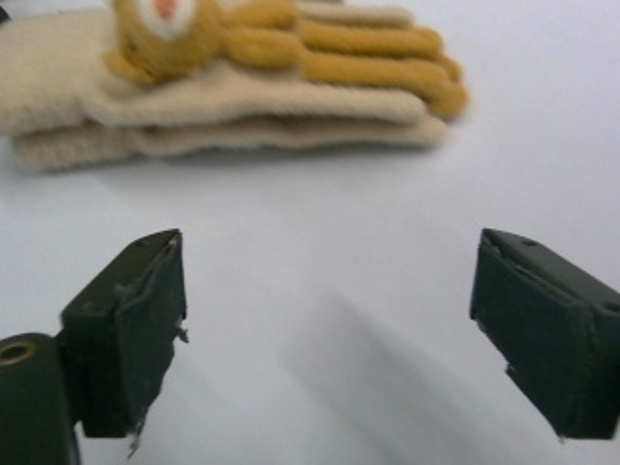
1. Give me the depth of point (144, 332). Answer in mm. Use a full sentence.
Looking through the camera, point (144, 332) is about 73 mm away.
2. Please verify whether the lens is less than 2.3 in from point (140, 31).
No
